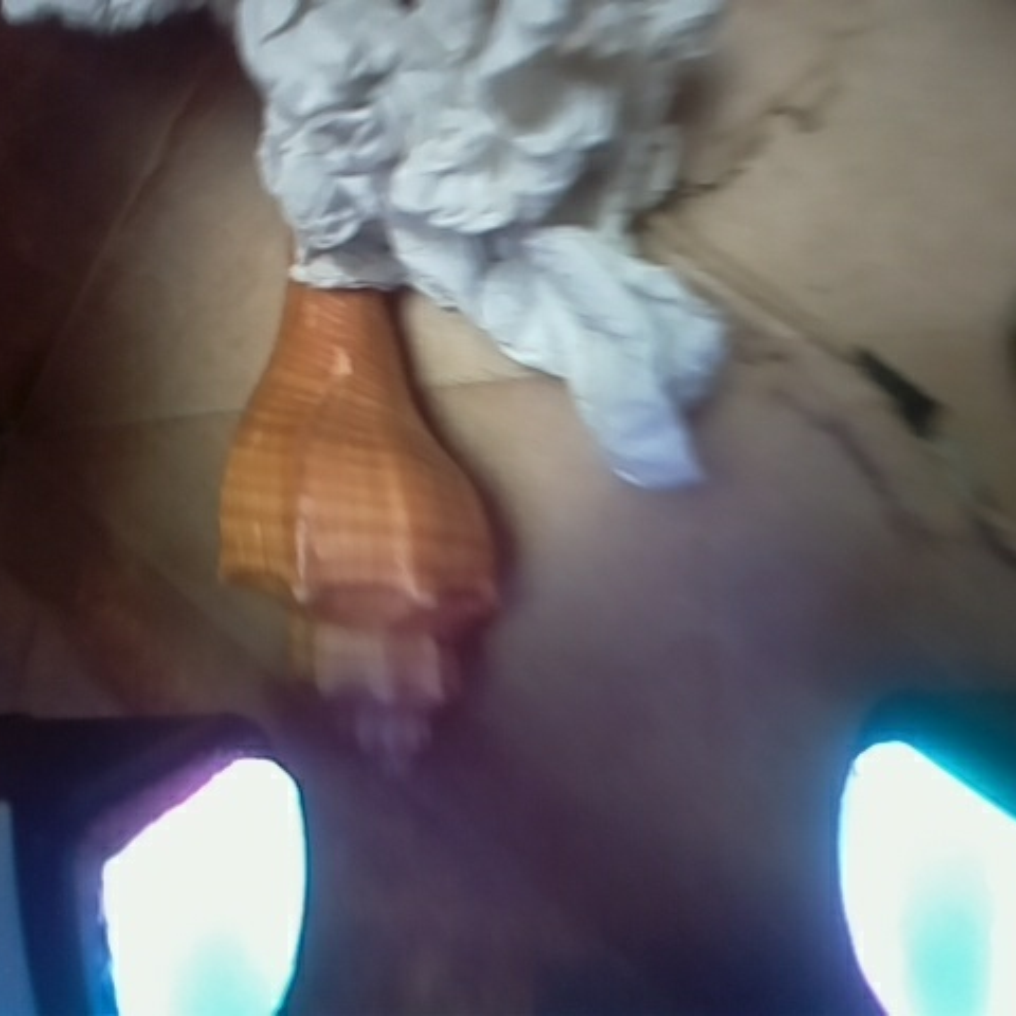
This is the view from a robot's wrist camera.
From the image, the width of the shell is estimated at 0.030 m.
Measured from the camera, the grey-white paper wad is 0.065 m away.
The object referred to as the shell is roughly 0.047 m long.
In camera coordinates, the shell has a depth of 0.078 m.
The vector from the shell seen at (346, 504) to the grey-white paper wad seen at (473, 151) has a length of 0.039 m.
